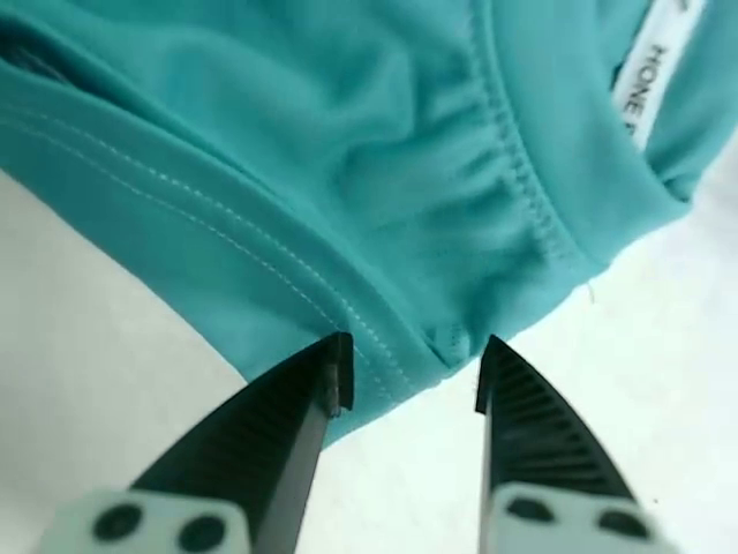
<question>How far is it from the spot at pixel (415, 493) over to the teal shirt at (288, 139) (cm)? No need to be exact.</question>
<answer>Close to 11cm.</answer>
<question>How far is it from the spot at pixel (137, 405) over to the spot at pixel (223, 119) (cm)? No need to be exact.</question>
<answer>Close to 9cm.</answer>
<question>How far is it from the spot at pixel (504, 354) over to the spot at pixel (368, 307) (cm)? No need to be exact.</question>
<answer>Close to 3cm.</answer>
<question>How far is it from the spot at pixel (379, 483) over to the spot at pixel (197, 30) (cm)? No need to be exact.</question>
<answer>Close to 13cm.</answer>
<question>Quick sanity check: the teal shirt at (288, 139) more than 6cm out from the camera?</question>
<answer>yep</answer>
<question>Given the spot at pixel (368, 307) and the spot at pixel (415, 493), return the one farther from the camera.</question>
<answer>Farther: the spot at pixel (415, 493)</answer>
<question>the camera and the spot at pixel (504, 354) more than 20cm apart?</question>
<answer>nope</answer>
